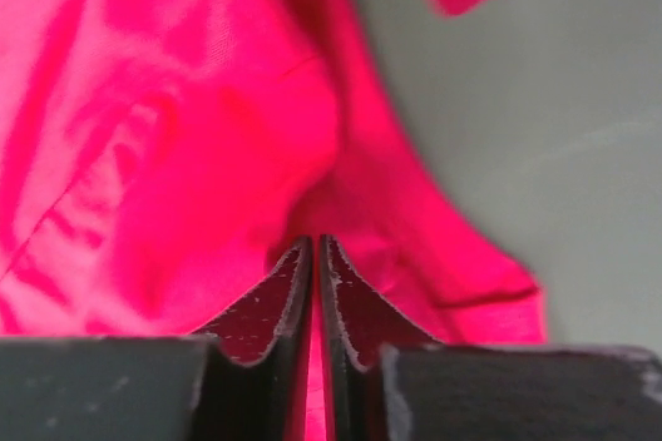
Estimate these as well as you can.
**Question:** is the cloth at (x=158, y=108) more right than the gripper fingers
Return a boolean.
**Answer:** false

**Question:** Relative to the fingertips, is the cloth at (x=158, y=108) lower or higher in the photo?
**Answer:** higher

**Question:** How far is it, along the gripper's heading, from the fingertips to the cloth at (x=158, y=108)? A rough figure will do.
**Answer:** approx. 4 centimetres

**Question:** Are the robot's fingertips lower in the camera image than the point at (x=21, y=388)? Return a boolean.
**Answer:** false

